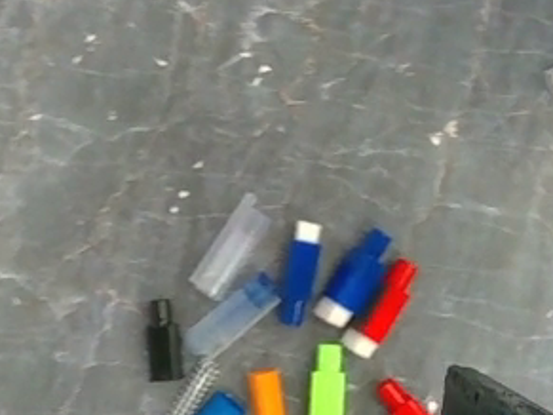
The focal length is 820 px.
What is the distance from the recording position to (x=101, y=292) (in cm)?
34.0

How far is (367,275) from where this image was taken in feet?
1.054

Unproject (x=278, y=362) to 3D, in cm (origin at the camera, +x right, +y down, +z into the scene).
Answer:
(0.0, 6.4, 33.3)

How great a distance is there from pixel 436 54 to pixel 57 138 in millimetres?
159

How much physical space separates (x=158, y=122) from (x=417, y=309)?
130 mm

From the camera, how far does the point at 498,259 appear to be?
332 millimetres

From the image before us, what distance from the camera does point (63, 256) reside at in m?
0.342

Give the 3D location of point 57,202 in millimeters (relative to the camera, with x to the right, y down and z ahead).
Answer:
(-93, -2, 344)

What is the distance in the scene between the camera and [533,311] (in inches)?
12.96

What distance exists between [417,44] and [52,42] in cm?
15.1

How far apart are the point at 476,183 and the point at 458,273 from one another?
0.036 m

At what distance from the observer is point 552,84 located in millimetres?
336

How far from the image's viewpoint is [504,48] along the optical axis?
33.9 centimetres

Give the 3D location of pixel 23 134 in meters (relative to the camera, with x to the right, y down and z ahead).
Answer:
(-0.108, -0.031, 0.348)

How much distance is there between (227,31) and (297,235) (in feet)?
0.296

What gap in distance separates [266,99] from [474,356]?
13.3 centimetres

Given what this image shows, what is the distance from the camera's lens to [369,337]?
0.319m

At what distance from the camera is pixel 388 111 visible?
1.113 ft
